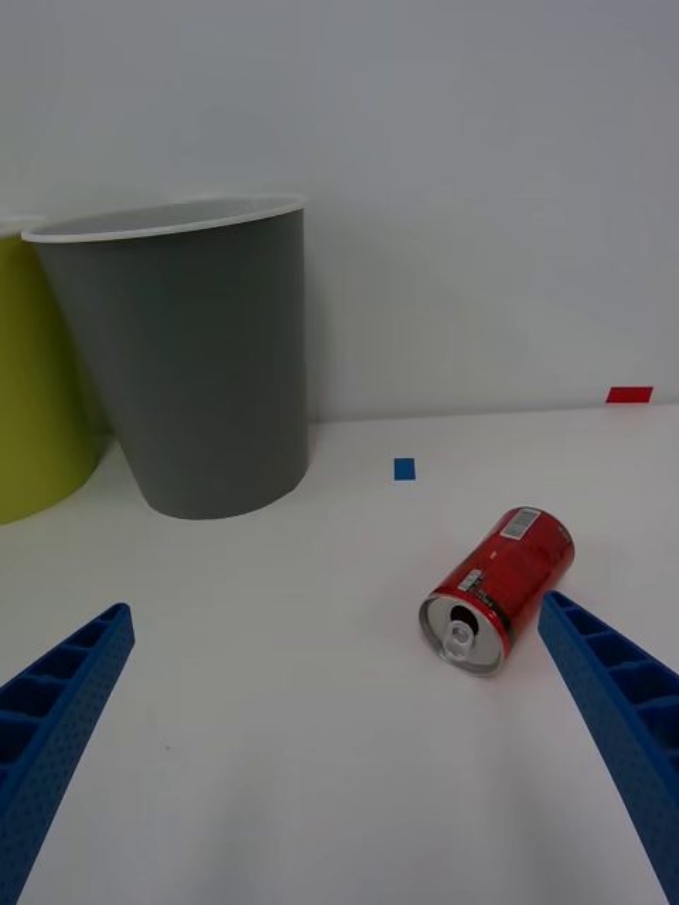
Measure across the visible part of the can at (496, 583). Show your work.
Actual span ≈ 11.1 cm
Edges: (445, 659), (545, 512)
Apparent span = sqrt((545 - 445)^2 + (659 - 512)^2) = 178 px
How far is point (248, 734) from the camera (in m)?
0.293
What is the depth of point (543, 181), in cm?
48.1
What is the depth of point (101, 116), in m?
0.469
